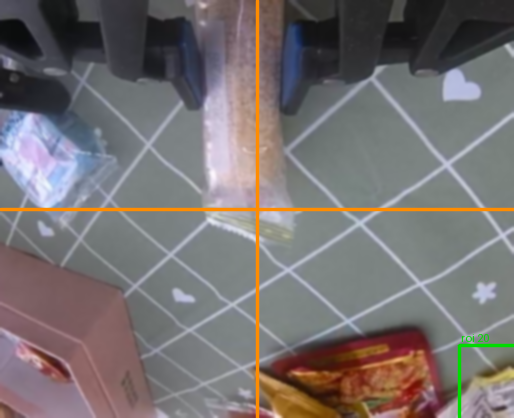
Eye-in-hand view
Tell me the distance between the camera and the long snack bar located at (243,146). 14.8 centimetres
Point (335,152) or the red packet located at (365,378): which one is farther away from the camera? The red packet located at (365,378)
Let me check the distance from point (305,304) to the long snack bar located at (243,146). 12.1 centimetres
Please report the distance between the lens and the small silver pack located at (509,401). 21.2 centimetres
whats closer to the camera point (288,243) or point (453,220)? Point (453,220)
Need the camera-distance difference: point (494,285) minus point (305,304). -4.6 centimetres
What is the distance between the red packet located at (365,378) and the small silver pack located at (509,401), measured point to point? 9.7 centimetres
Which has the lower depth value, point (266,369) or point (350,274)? Point (350,274)
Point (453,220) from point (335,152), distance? 6.3 centimetres
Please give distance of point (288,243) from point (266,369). 11.7 centimetres
